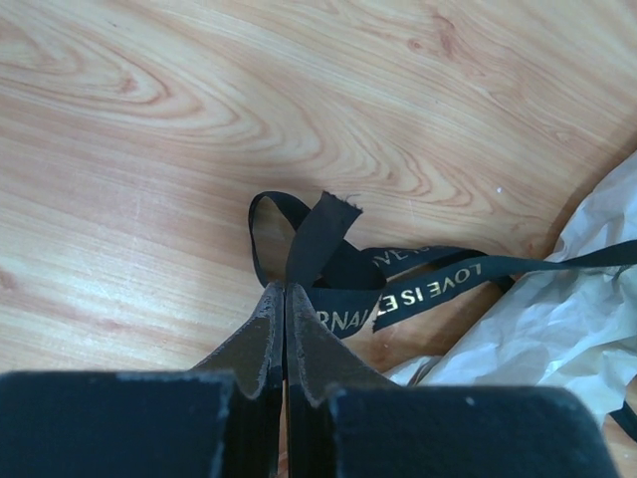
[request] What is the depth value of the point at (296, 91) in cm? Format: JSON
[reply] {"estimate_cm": 23.1}
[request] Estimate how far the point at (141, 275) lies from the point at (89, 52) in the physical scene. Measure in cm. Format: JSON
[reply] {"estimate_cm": 11.3}
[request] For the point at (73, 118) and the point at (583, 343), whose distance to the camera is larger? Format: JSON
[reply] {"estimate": "point at (583, 343)"}
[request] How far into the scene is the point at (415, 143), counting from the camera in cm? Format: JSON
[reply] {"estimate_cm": 25.5}
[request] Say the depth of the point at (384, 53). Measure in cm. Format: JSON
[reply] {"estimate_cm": 24.2}
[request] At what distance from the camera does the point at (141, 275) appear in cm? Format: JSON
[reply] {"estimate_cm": 22.1}
